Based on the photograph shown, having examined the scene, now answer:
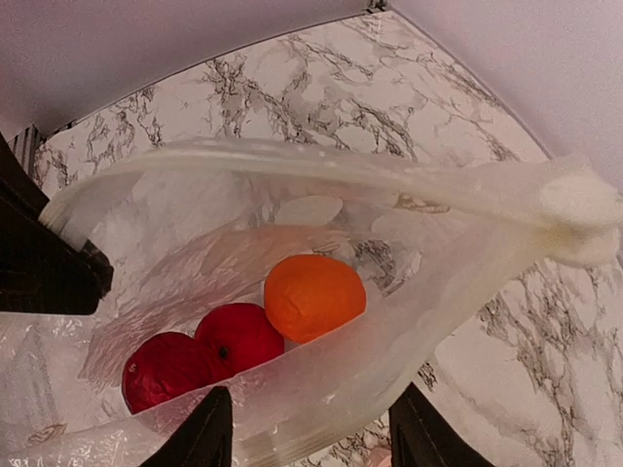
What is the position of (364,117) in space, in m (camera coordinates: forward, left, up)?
(0.413, -0.079, 0.147)

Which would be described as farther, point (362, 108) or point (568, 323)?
point (362, 108)

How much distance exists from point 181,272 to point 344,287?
0.613 ft

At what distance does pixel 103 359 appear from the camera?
0.295m

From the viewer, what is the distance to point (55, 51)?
380mm

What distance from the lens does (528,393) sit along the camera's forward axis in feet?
0.852

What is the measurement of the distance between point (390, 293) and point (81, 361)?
343 mm

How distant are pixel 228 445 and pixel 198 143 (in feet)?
1.266

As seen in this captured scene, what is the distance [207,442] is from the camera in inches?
2.75

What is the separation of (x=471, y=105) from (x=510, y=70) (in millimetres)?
94

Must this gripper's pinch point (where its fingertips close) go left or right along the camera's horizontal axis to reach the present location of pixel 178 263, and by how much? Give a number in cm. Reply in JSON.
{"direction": "left", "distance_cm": 13.8}

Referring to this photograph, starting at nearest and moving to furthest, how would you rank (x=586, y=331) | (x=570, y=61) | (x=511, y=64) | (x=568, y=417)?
(x=568, y=417)
(x=586, y=331)
(x=570, y=61)
(x=511, y=64)

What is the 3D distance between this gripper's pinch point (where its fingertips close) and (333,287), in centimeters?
15.4

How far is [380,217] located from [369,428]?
0.219 metres

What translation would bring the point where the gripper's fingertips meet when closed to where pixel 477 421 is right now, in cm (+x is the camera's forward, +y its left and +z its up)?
(16.2, -16.5, -13.0)

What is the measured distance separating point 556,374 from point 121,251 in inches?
19.82

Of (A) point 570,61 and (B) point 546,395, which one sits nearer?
(B) point 546,395

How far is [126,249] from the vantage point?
351mm

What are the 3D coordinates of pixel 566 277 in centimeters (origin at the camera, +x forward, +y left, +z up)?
(30.7, -30.6, -5.5)

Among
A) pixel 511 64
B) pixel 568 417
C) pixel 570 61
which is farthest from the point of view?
pixel 511 64

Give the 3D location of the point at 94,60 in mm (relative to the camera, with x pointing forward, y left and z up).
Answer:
(436, 348, 284)

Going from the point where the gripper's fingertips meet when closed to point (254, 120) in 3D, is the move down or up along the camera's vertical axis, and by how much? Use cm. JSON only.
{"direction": "up", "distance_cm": 19.6}

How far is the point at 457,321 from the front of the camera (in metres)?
0.303

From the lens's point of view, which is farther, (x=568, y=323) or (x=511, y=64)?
(x=511, y=64)

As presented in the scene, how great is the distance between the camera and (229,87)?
0.452 meters

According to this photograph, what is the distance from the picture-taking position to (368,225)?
36.2cm

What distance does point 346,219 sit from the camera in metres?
0.366
